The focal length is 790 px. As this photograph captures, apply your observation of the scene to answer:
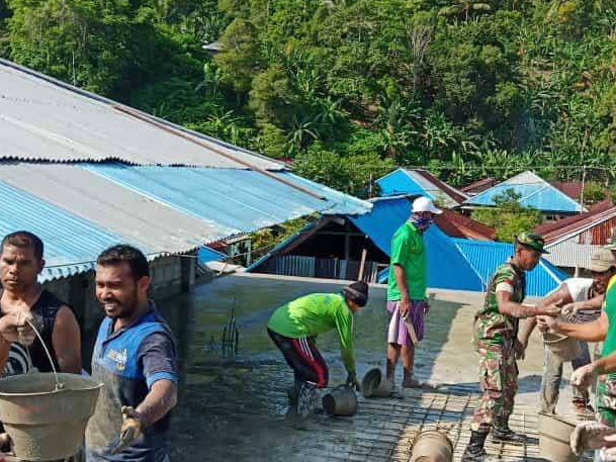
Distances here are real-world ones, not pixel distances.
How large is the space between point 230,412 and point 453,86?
46.1 m

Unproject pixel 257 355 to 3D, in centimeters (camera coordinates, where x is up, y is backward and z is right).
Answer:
(-138, -877, -55)

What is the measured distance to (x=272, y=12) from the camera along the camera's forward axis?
56.1 metres

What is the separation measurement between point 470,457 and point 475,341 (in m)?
0.82

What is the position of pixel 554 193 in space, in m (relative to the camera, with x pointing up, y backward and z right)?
(1.73, -35.35, 11.35)

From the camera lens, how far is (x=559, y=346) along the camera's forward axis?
18.8 feet

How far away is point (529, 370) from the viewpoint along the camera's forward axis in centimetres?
840

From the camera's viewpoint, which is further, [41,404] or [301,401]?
[301,401]

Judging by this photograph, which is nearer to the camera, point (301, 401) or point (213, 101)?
point (301, 401)

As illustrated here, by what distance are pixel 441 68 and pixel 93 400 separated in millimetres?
50006

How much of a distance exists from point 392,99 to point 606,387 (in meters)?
47.6

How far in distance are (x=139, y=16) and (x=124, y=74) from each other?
11.7 feet

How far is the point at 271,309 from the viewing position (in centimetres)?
1158

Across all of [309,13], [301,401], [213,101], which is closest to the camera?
[301,401]

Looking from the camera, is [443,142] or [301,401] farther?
[443,142]

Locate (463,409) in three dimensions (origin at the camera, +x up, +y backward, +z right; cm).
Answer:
(-160, -688, 139)

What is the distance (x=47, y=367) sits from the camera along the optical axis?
3697 millimetres

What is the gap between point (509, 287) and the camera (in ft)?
17.1

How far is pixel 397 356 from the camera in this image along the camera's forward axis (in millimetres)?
7411

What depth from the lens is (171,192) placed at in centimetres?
713

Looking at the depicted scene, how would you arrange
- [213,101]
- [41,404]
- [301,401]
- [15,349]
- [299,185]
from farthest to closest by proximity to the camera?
[213,101] → [299,185] → [301,401] → [15,349] → [41,404]

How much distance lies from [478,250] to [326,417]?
12326 mm

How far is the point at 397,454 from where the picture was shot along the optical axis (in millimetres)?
5727
